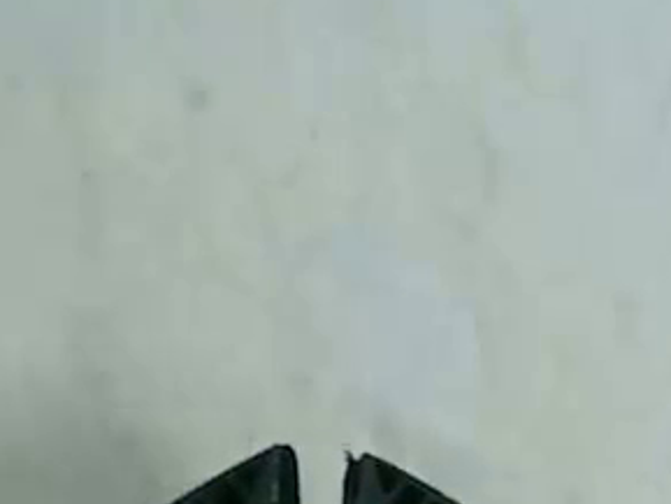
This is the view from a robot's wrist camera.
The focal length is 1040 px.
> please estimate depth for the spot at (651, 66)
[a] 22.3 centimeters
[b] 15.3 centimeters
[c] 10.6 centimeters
a
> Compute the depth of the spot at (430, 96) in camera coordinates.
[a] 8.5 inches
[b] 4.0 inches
a
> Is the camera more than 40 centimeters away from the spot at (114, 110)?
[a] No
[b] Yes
a
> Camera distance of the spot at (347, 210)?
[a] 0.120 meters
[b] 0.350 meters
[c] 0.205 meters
c
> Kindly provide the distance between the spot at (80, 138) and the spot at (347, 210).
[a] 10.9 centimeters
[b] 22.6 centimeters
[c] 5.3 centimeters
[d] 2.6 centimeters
c
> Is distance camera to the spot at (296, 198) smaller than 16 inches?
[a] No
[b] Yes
b
